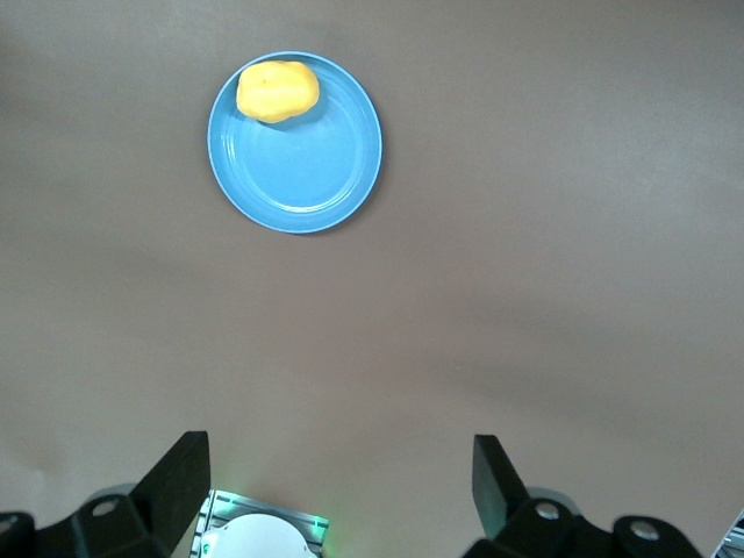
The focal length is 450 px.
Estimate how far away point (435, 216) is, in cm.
55.2
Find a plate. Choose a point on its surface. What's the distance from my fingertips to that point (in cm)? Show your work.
Where the fingertips would meet: at (345, 444), depth ≈ 16.4 cm
Plate: at (300, 173), depth ≈ 53.6 cm
Ahead = object depth - fingertip depth = 53.6 - 16.4 = 37.2 cm
Right of the fingertips ≈ -7.8 cm
Down from the fingertips ≈ -18.7 cm
Total distance = √(ahead² + right² + down²) = √(37.2² + (-7.8)² + (-18.7)²) = 42.4 cm
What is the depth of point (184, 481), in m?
0.129
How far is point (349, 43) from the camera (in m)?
0.502
